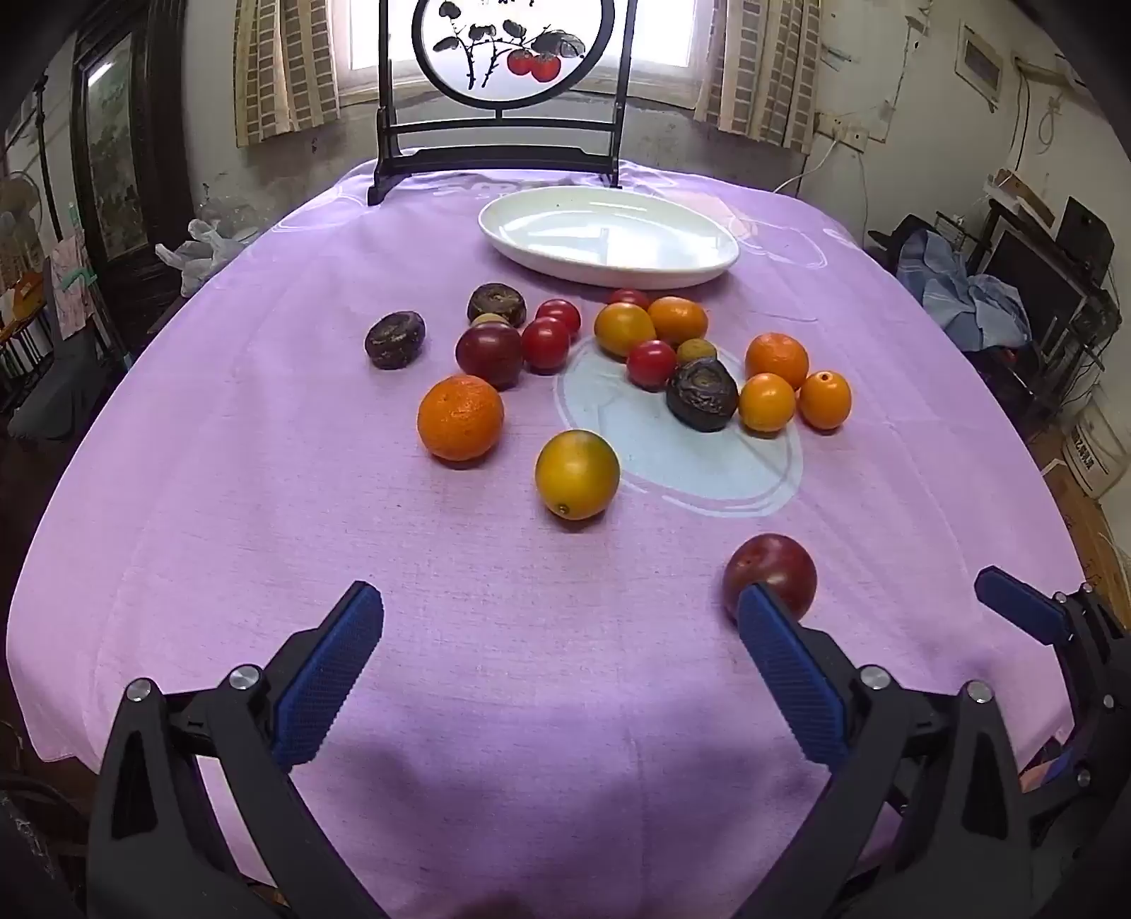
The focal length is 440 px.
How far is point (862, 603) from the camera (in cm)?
17.3
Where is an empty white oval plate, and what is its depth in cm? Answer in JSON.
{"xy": [607, 237], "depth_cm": 40.8}
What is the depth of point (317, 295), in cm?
31.5
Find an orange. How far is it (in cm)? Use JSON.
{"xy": [461, 418], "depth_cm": 20.0}
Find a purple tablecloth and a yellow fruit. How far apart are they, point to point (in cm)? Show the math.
Purple tablecloth: pixel (211, 495), depth ≈ 18.8 cm
Yellow fruit: pixel (577, 473), depth ≈ 18.1 cm
Difference in the image plane ≈ 20.4 cm
Depth difference = 18.8 − 18.1 = 0.7 cm
Total distance = √(difference in the image plane² + depth difference²) = √(20.4² + 0.7²) = 20.4 cm
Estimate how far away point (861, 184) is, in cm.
92.7
